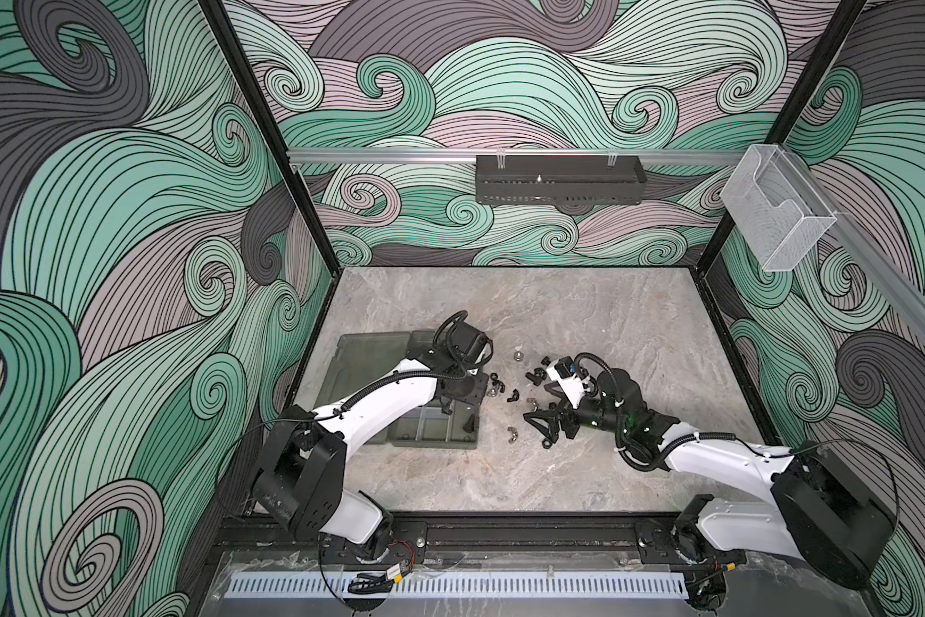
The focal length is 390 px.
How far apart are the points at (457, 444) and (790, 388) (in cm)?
79.3
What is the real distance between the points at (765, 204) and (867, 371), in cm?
37.4
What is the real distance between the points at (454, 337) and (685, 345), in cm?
69.3
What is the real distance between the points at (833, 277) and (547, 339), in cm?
63.7
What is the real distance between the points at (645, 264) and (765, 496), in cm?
89.4
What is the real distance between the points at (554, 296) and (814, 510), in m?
0.808
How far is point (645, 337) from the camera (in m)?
1.075
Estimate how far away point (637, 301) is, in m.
1.158
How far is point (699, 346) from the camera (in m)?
1.052
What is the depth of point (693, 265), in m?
1.271
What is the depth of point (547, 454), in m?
0.864
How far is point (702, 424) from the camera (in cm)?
91.7
